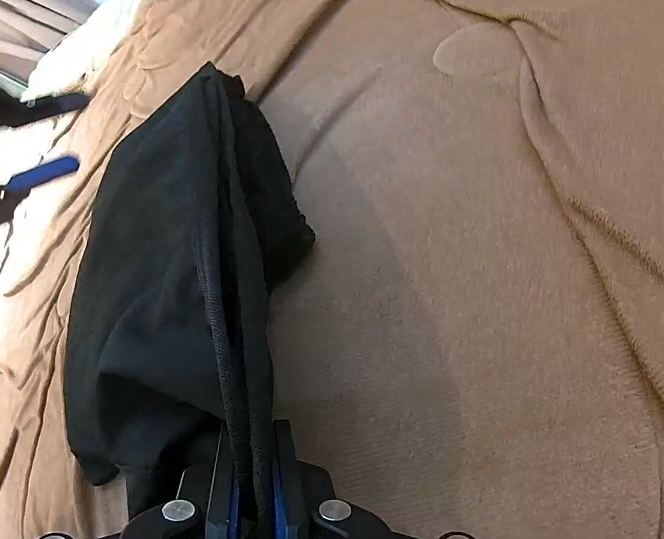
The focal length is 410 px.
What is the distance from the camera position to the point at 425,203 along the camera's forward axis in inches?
6.71

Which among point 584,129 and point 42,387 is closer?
point 584,129

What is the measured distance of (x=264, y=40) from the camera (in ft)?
1.182

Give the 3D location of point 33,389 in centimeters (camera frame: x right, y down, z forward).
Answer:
(-28.0, 10.9, 30.8)

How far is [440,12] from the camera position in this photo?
0.237 meters

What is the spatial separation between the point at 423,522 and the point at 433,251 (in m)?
0.096

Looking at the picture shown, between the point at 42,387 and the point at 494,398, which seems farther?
the point at 42,387

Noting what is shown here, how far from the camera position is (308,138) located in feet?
0.798

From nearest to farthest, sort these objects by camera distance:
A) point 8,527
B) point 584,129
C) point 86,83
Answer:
1. point 584,129
2. point 8,527
3. point 86,83

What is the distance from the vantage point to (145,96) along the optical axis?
0.479 m

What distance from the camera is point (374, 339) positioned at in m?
0.150

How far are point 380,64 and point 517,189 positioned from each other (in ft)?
0.461

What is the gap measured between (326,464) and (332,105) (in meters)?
0.205

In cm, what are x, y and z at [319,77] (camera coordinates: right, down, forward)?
(-0.4, -13.8, 27.7)

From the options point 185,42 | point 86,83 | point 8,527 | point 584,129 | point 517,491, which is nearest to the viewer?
point 517,491

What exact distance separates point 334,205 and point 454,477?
134 millimetres

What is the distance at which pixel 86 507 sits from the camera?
0.193m

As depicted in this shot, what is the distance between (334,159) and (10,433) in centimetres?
39.8

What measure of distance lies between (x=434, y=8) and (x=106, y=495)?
1.237 feet

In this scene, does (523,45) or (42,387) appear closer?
(523,45)

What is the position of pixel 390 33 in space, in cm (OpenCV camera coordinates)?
(4.8, -16.5, 25.6)

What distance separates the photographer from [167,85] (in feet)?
1.478

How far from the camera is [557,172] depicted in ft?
0.459
